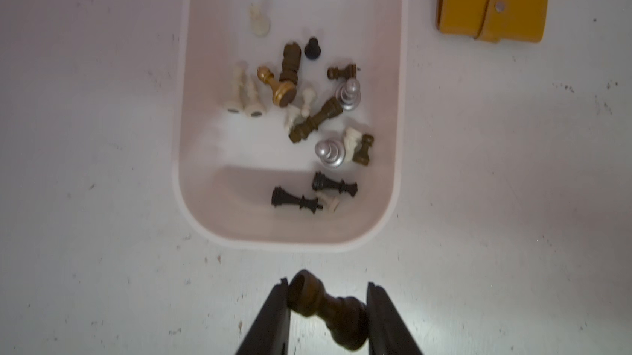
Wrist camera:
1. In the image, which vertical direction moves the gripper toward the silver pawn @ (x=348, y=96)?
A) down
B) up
B
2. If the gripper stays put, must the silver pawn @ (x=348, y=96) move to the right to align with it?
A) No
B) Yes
A
